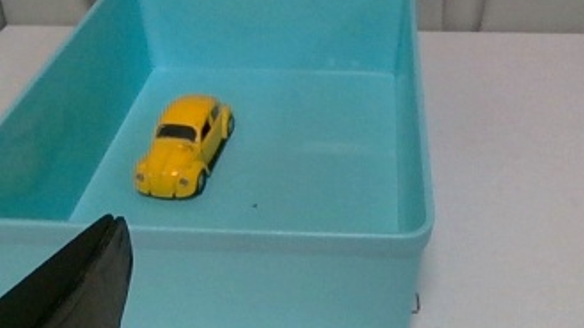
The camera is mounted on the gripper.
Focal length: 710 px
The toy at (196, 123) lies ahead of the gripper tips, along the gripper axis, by 12.7 in.
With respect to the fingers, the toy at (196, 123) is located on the left.
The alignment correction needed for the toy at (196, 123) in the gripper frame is 4.2 in to the left and 7.9 in down.
